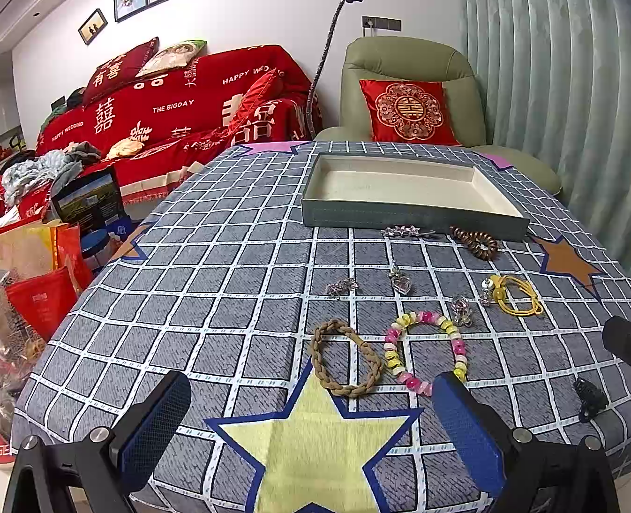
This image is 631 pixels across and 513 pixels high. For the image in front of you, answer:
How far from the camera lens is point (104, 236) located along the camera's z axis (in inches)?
19.55

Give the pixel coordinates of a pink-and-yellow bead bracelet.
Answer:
(424, 351)

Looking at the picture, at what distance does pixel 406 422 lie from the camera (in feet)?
0.493

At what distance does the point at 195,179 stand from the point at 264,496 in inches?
21.20

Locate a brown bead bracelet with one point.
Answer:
[475,243]

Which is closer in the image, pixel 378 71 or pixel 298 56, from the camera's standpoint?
pixel 378 71

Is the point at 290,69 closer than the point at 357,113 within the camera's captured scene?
No

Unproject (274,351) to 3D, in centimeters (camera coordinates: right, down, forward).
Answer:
(-2.9, 6.8, 19.7)

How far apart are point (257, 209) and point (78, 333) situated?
10.83 inches

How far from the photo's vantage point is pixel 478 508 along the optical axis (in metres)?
0.096

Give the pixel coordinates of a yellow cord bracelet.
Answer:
[518, 292]

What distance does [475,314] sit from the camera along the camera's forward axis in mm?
221

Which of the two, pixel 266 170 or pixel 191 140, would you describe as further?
pixel 191 140

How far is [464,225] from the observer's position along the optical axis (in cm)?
31.3

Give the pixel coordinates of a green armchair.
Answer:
[410,59]

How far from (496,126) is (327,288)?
159.7cm

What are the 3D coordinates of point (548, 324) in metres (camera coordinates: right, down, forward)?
(0.220, 0.056, 0.202)

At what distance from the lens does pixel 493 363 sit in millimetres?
179

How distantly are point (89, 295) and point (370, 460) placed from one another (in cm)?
31.1

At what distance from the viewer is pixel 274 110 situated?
1028 millimetres

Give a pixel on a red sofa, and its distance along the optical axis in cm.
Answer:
(176, 114), 155.8 cm

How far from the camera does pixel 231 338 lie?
0.209m

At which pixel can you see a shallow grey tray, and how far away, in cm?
[405, 214], 31.6 cm
